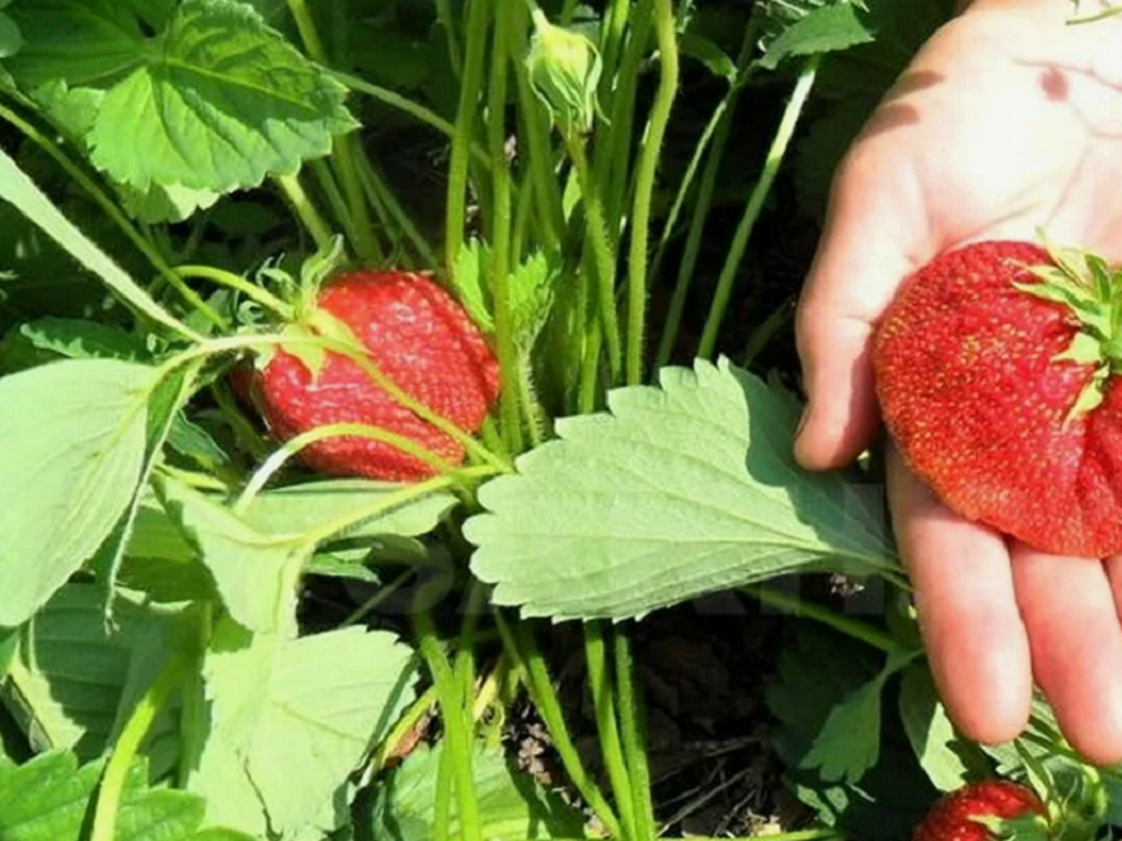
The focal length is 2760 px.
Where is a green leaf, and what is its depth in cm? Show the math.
Position in the image: (669, 503)
Opposite edges: (464, 530), (872, 489)
Size in the image = sqrt((872 - 464)^2 + (530 - 489)^2) = 410 px
Real size: about 9.7 cm
Depth = focal length * real size / size in the image = 2760 * 9.7 / 410 = 65.3 cm
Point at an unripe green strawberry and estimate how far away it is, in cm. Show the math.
Position in the image: (564, 73)
Opposite edges: (544, 12), (585, 133)
Size in the image = sqrt((585 - 544)^2 + (133 - 12)^2) = 128 px
Real size: about 2.6 cm
Depth = focal length * real size / size in the image = 2760 * 2.6 / 128 = 56.1 cm
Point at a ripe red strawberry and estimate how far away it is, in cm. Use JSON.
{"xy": [1088, 394], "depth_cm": 60.8}
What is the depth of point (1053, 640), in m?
0.638
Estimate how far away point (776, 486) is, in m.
0.661
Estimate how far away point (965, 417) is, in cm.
61.9
